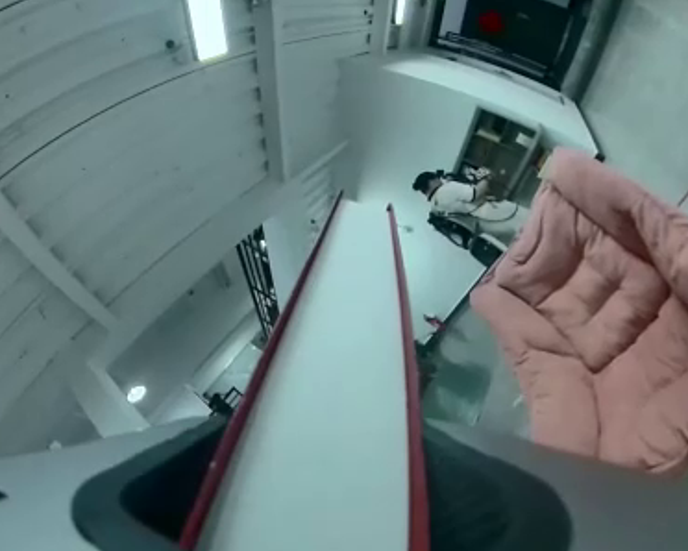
Prompt: What's the range from the camera to point [165, 37]? No need to be exact. Say it as you would aloud.
Response: One hundred eleven centimetres.

Prompt: Estimate the distance from the camera to point [237, 132]. No need to be exact. Say it as you would aloud.
Response: Two hundred one centimetres.

Prompt: How far is point [433, 161] from where the picture was taken? No need to be exact. Say it as you would aloud.
Response: Two hundred eighty-eight centimetres.

Prompt: Camera distance of point [272, 100]? No need to be exact. Say it as you would aloud.
Response: One hundred ninety-seven centimetres.

Prompt: Could you work out the distance between point [437, 293] and point [206, 65]? No need to be exact. Say it as you would aloud.
Response: Three hundred ninety centimetres.

Prompt: Point [226, 383] is how far from the camera? No need to be exact. Say it as you would aloud.
Response: Six hundred five centimetres.

